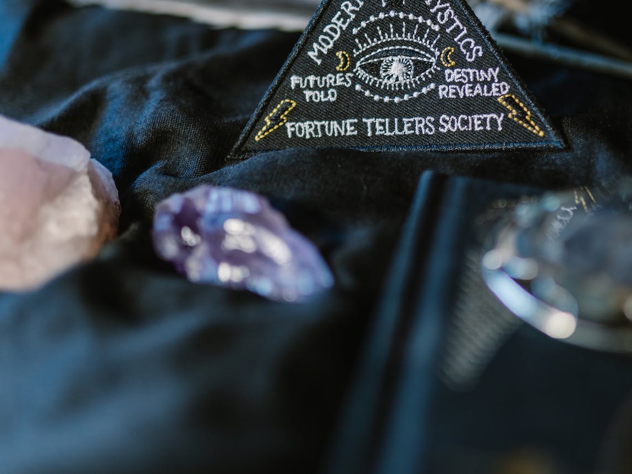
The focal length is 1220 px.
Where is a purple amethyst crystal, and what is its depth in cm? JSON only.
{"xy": [237, 244], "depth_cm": 26.2}
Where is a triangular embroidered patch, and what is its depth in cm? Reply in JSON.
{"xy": [396, 62], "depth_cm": 30.3}
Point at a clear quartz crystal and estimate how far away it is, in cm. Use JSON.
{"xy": [627, 244], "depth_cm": 23.9}
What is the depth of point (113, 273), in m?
0.25
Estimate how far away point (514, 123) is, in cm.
30.4
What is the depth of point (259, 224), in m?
0.26
